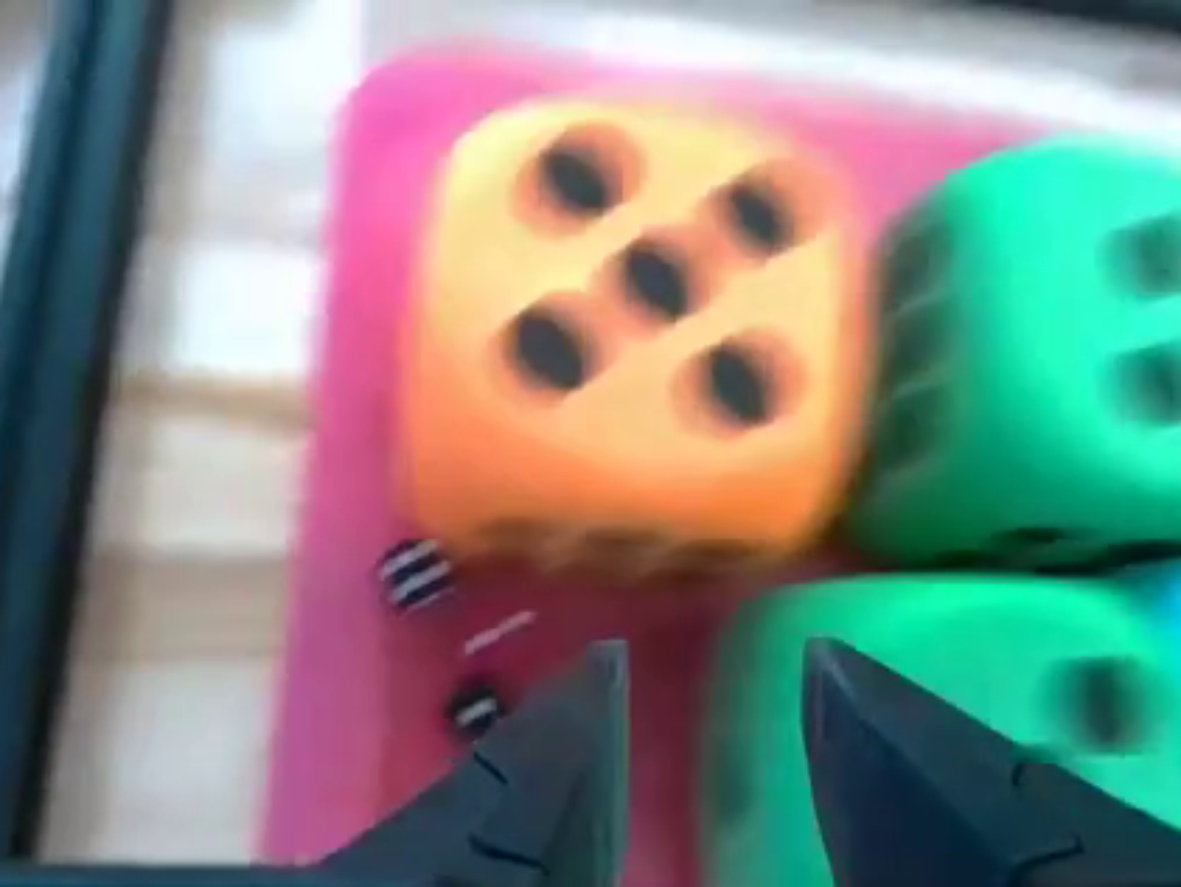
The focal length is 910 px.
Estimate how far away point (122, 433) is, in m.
0.218
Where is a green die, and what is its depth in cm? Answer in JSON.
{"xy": [1039, 649], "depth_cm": 15.6}
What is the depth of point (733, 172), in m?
0.163
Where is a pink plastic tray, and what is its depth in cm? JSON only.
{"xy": [366, 748], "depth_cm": 21.2}
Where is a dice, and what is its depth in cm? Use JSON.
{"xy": [1101, 405], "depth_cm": 16.8}
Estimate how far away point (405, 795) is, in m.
0.211
